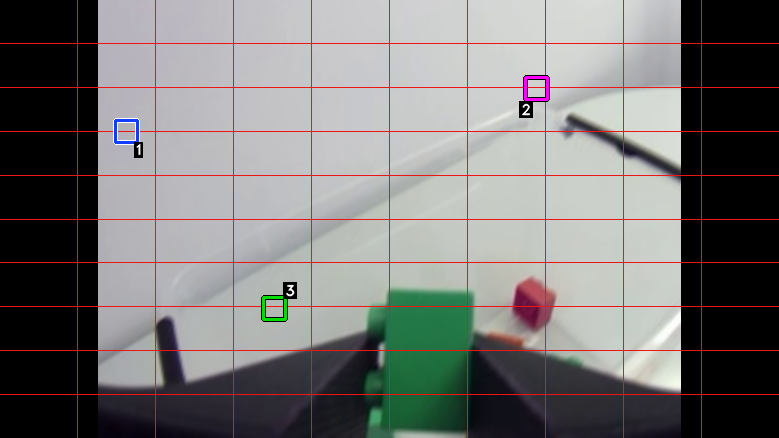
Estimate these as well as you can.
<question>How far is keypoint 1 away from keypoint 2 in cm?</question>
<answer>Close to 57.5 cm.</answer>
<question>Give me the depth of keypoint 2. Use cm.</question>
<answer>It's about 62.4 cm away.</answer>
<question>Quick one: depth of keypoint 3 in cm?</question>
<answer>I'd estimate 25.2 cm.</answer>
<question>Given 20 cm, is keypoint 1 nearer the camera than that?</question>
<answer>No</answer>
